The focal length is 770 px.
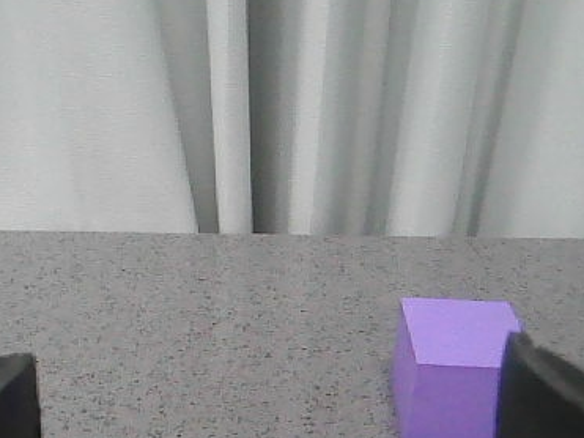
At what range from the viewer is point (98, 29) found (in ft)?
1.798

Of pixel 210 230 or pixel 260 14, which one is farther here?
pixel 210 230

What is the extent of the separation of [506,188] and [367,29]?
17.9cm

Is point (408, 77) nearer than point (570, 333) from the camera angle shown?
No

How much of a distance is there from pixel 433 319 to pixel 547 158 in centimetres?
25.9

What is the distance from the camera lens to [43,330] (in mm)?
494

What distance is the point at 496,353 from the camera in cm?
39.4

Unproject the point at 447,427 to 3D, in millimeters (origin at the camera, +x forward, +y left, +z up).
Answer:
(401, -80, -107)

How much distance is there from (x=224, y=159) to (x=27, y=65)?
161 mm

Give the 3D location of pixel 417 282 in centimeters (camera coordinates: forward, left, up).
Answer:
(56.9, -9.2, -4.7)

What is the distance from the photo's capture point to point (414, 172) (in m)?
0.624

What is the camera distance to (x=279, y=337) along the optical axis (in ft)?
1.635

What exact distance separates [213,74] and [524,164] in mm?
262

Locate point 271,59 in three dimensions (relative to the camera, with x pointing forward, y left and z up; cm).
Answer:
(59.8, 1.6, 12.4)

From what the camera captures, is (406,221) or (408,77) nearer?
(408,77)

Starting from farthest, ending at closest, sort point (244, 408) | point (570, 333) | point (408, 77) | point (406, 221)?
1. point (406, 221)
2. point (408, 77)
3. point (570, 333)
4. point (244, 408)

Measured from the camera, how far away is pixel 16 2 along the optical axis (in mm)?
544

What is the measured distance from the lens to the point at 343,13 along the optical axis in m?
0.573

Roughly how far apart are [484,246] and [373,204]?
0.330 ft

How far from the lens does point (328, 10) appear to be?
560 millimetres

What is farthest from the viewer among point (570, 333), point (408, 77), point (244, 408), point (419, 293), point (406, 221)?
point (406, 221)

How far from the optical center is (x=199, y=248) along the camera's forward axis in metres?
0.600

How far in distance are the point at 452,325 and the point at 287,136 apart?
0.255 m
